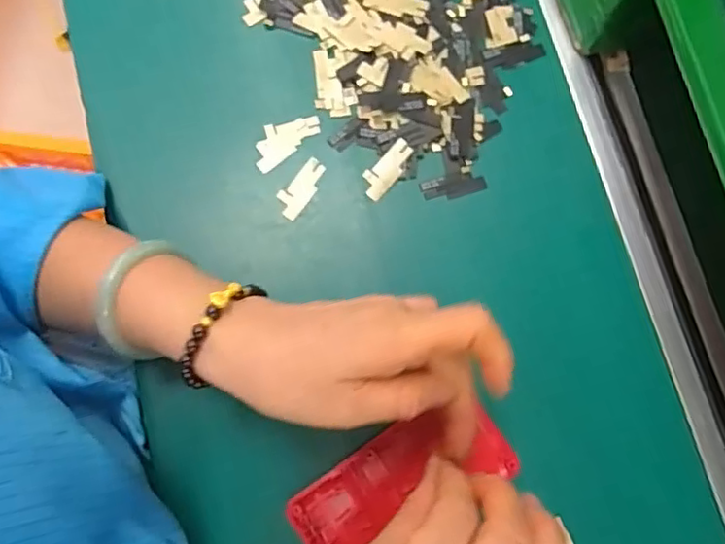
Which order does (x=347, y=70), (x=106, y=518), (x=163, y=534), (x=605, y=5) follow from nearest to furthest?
1. (x=106, y=518)
2. (x=163, y=534)
3. (x=605, y=5)
4. (x=347, y=70)

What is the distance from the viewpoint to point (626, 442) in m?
0.559

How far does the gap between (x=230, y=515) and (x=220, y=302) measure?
0.509 ft

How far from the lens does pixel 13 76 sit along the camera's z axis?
47.78 inches

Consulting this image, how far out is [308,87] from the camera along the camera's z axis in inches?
15.47

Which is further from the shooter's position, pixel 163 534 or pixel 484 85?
pixel 484 85

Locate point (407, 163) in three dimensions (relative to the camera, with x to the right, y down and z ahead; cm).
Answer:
(2.8, -6.7, 38.3)

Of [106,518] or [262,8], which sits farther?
[262,8]

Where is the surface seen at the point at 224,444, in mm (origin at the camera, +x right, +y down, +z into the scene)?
(-82, 103, 368)

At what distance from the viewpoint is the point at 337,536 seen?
13.18 inches

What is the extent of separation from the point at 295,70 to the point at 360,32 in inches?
1.86

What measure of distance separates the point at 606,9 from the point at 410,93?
121mm

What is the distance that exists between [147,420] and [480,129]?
26.8 centimetres

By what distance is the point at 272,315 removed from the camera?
0.927 feet

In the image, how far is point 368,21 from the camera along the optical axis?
1.294 feet

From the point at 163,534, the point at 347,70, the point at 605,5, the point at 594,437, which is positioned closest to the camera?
the point at 163,534

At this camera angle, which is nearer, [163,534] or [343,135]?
[163,534]

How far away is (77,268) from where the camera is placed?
318 millimetres

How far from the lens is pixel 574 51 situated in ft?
1.303

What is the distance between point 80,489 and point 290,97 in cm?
25.3

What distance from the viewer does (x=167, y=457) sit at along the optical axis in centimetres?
36.2

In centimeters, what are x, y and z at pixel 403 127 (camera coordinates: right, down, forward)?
(2.6, -9.0, 38.4)

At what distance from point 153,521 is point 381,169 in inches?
9.07
